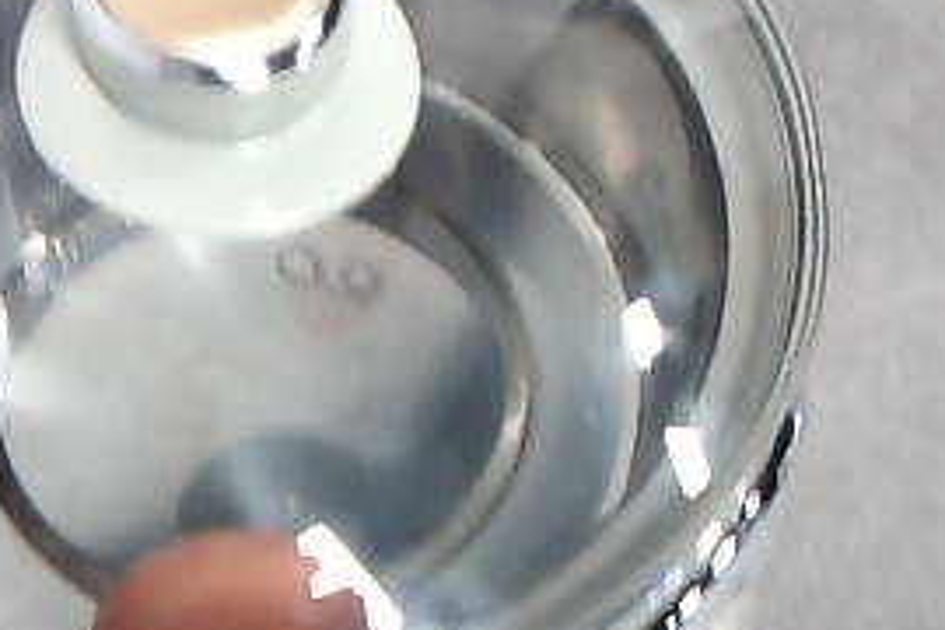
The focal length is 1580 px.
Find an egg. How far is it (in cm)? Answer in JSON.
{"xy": [218, 603], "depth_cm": 32.8}
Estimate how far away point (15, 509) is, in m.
0.387
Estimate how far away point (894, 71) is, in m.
0.528
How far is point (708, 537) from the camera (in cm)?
30.7
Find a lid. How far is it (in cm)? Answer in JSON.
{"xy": [169, 120], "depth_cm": 26.8}
